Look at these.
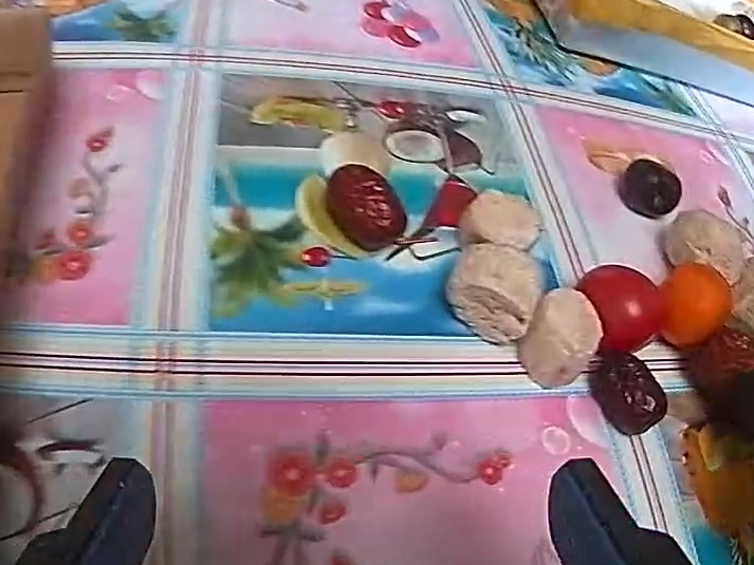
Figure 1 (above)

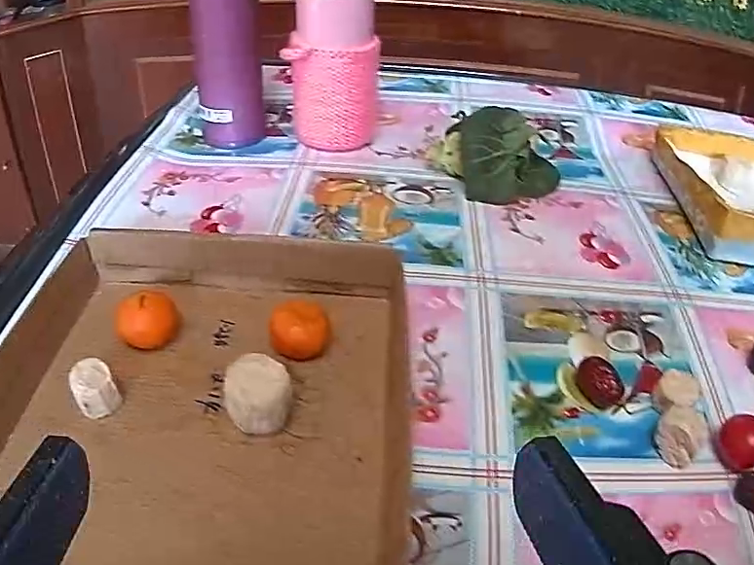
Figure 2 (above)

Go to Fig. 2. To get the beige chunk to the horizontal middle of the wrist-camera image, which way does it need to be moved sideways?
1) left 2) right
2)

